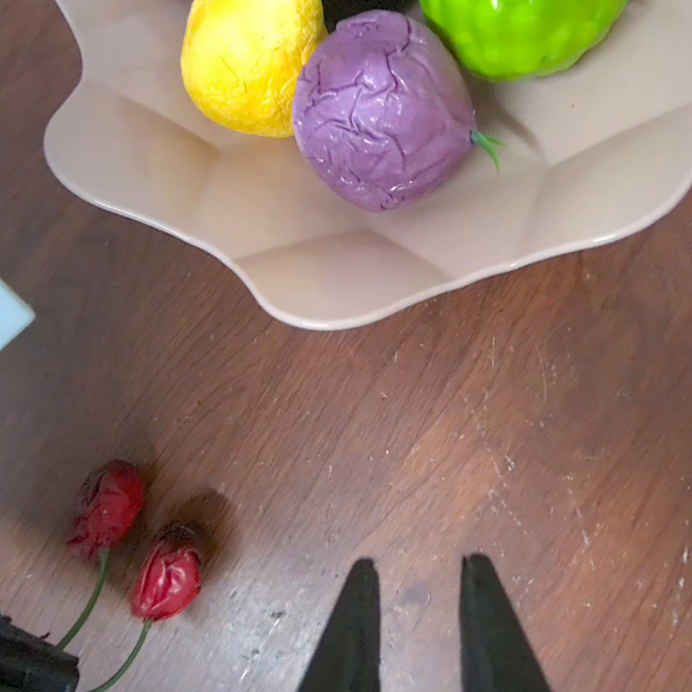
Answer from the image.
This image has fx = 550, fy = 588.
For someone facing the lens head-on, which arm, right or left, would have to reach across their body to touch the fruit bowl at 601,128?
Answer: right
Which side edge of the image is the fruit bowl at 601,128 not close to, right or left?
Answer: left
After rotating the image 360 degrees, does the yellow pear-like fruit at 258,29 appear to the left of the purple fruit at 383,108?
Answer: yes
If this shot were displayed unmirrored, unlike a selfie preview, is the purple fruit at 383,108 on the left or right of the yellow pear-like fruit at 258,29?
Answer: right
